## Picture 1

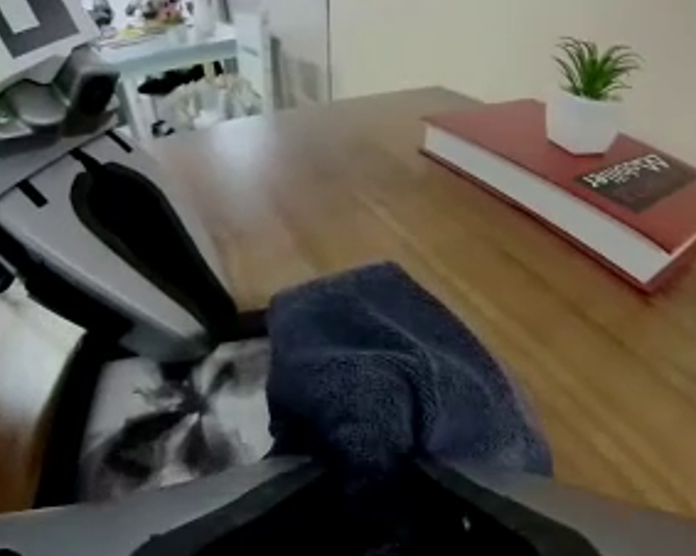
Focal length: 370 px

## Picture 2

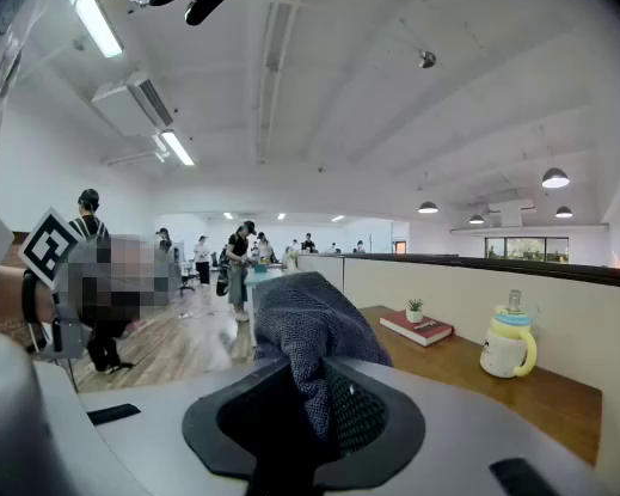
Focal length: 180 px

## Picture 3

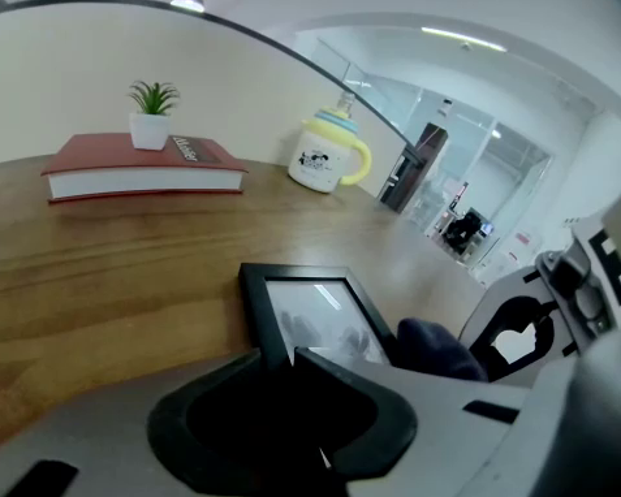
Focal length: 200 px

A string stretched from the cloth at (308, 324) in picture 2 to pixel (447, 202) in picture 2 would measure 6792 mm.
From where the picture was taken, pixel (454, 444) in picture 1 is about 105 mm away.
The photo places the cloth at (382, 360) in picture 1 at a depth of 114 mm.
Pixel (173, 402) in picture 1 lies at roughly 148 mm from the camera.
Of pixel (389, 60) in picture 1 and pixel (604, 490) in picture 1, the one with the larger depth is pixel (389, 60) in picture 1.
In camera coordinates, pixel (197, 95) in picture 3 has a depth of 264 mm.
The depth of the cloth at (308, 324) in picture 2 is 100 mm.
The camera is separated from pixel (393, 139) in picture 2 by 3460 mm.
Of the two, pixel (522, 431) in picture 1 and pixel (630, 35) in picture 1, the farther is pixel (630, 35) in picture 1.
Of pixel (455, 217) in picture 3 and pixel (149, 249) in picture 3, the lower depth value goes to pixel (149, 249) in picture 3.
